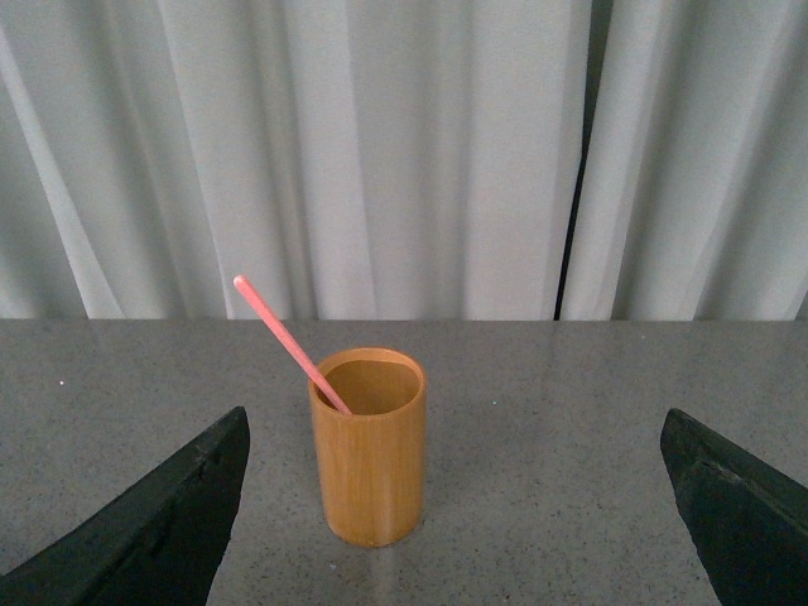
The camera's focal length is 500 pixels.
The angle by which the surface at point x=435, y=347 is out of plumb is 90 deg.
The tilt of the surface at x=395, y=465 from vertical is 0 deg.
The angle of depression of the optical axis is 29 deg.
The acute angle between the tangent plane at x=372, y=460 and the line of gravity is 1 deg.
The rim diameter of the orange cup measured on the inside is 3 inches.
